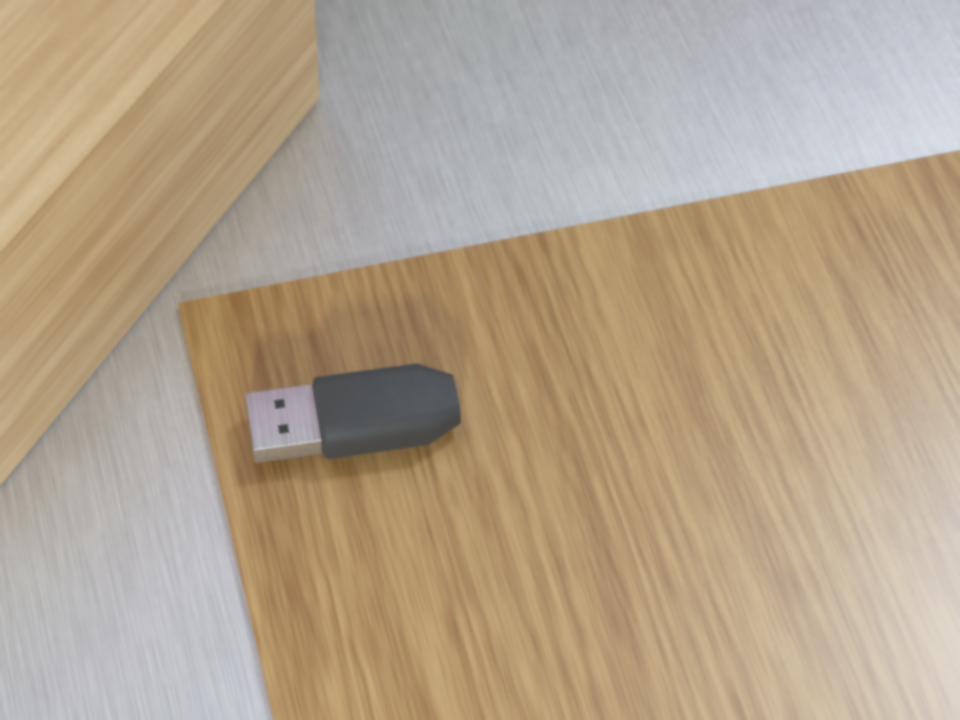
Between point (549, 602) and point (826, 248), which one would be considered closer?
point (549, 602)

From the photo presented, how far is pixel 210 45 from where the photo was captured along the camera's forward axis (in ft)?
1.162

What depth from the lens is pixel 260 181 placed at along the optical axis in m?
0.395

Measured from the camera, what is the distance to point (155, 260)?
37.1 centimetres

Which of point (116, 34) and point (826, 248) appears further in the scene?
point (826, 248)

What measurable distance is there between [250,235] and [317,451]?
0.054 meters

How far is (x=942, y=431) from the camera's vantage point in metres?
0.364

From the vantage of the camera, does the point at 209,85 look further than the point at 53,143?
Yes

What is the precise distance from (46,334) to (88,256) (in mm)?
15

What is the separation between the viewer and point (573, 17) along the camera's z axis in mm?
422

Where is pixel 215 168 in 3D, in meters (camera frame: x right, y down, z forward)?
(-0.049, -0.035, 0.377)

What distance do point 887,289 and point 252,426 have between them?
0.122 metres

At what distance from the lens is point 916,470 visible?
0.359 metres

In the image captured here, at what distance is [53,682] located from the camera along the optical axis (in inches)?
13.11

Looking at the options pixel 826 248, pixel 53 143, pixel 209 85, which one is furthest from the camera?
pixel 826 248

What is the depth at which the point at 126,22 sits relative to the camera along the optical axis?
347 millimetres

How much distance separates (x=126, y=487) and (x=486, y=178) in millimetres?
95

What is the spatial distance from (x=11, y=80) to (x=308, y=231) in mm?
70

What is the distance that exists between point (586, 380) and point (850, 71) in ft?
0.317

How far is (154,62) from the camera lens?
0.342 meters

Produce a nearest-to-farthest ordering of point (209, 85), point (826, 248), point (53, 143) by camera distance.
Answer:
point (53, 143) < point (209, 85) < point (826, 248)

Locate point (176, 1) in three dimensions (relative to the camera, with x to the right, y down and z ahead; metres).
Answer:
(-0.052, -0.062, 0.350)

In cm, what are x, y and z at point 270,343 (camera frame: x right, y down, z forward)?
(-3.8, -0.3, 37.1)
